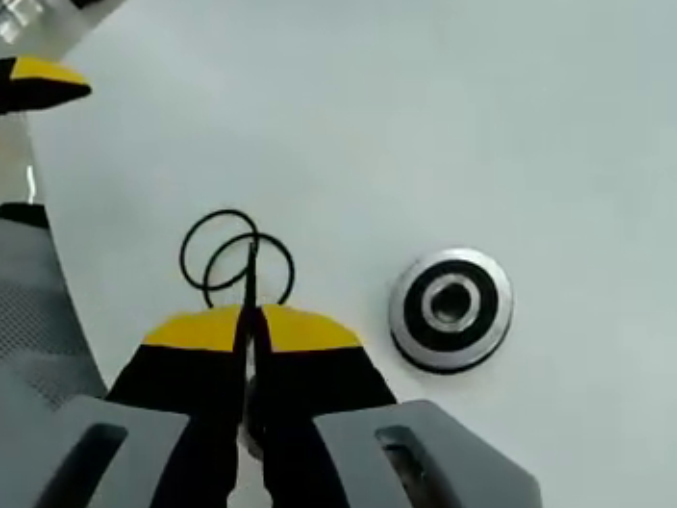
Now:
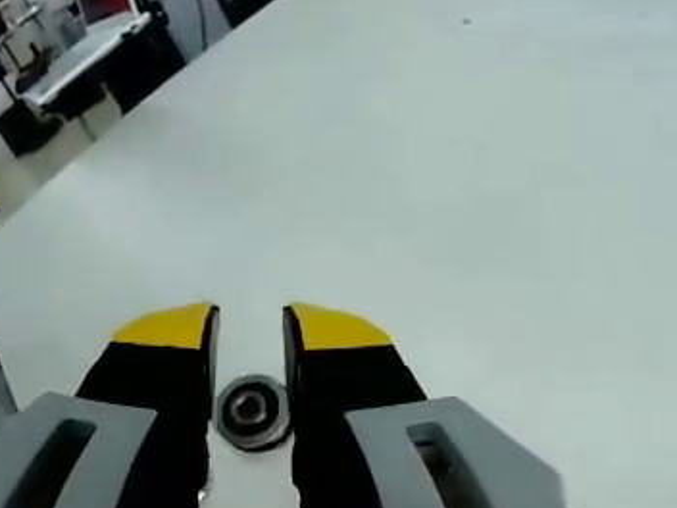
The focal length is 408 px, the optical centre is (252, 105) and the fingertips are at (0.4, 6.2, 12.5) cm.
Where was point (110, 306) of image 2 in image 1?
[168, 162]
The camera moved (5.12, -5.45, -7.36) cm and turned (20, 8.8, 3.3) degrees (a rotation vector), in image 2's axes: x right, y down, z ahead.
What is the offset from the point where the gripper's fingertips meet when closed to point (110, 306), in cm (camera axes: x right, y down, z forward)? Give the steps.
Same point in image 1: (168, 162)
Lens distortion: too large to triangulate
Depth by eye ≈ 28.6 cm
Right of the camera ≈ -11.4 cm
Down from the camera ≈ 16.2 cm
Offset = (right, down, depth) − fingertips = (-11.4, 16.2, 28.6) − (0.4, 6.2, 12.5) = (-11.8, 10.0, 16.1) cm
If I closed now, would that point be between the fingertips? no
